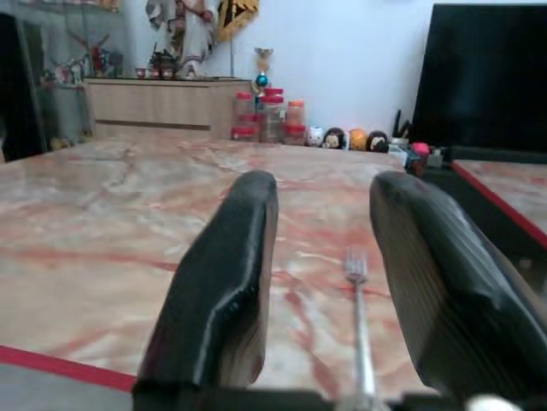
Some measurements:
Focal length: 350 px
Tell me which of the silver fork at pixel (357,312) and the spot at (253,152) sits nearer to the lens.
=> The silver fork at pixel (357,312), by the look of it.
The spot at (334,195) is how far from the camera?
=> I'd estimate 62.1 centimetres.
Depth of the spot at (28,368) from the viewer?
=> The camera is 25.5 centimetres from the spot at (28,368).
Compute the depth difference, the spot at (55,206) minus the spot at (321,281).
=> Close to 16.3 centimetres.
Which is the far one, the spot at (167,231) or the spot at (49,315)?
=> The spot at (167,231).
What's the straight distance from the silver fork at pixel (357,312) over to the spot at (334,195)?
=> Just about 32.9 centimetres.
